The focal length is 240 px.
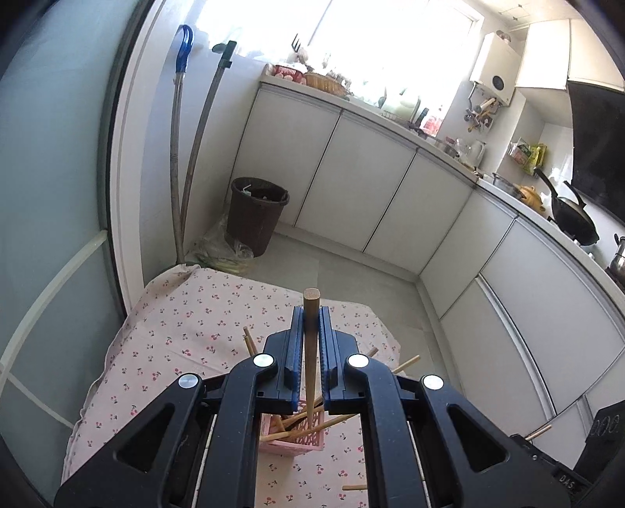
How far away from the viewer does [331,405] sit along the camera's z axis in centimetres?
6.5

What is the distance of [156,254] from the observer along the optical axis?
0.611m

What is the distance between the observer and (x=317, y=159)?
1066 mm

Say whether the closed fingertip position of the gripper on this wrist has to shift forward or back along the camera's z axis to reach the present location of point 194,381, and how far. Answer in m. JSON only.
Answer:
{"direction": "back", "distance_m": 0.067}

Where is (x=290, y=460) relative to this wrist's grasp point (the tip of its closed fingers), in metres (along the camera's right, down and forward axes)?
(-0.033, 0.284, 0.140)

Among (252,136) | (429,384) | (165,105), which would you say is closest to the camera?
(429,384)

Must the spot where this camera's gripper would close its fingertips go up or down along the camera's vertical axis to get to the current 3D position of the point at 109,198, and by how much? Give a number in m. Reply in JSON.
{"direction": "up", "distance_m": 0.111}

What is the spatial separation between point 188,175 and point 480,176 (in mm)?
1473

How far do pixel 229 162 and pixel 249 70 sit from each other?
0.447 m

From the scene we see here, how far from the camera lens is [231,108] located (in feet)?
2.465

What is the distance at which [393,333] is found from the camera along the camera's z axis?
101.0 centimetres

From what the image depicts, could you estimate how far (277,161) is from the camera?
3.551 ft

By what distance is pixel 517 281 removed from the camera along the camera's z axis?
0.659m

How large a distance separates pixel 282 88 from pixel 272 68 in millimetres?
156

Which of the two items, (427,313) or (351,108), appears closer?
(351,108)

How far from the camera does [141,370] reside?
29.0 centimetres

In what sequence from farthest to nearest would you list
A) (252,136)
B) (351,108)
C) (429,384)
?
(252,136) > (351,108) > (429,384)

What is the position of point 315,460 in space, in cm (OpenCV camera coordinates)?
(0.5, 32.9, 28.3)

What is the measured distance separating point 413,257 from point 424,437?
138.4 centimetres

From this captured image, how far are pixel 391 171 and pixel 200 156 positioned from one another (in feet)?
2.762

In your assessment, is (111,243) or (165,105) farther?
(165,105)

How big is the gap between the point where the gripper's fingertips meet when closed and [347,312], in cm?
49.4

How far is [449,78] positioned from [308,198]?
1451 mm

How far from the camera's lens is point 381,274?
4.562 ft

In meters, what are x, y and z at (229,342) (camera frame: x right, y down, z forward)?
(-0.154, 0.164, 0.412)

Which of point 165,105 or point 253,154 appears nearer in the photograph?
point 165,105

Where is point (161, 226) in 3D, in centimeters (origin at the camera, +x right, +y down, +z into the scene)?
(-43.9, -8.5, 59.9)
